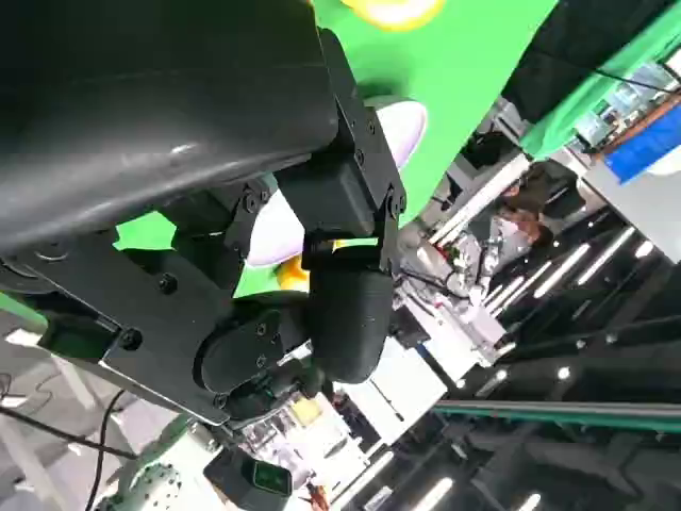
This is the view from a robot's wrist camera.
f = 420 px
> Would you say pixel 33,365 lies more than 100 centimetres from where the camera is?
Yes
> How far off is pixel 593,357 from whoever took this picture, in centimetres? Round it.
Around 426 centimetres
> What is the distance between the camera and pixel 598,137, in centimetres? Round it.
Around 93 centimetres
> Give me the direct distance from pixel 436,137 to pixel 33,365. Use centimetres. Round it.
Around 238 centimetres
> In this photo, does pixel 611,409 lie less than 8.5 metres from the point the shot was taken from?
Yes
